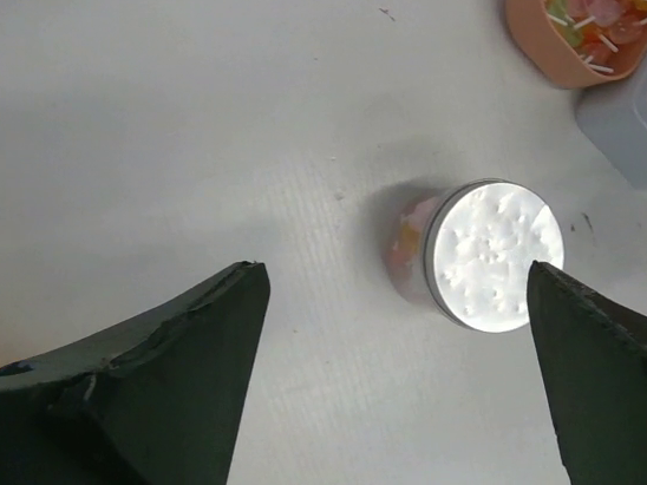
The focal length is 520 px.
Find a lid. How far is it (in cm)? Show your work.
Location: (495, 229)
Edges: (452, 317), (530, 191)
Size in pixels = √((530 - 452)² + (317 - 191)²) = 148 px
Real size ≈ 8.2 cm
Depth = focal length · real size / size in pixels = 520 · 8.2 / 148 = 28.8 cm
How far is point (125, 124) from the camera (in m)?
0.263
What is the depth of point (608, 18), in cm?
37.3
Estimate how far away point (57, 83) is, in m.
0.250
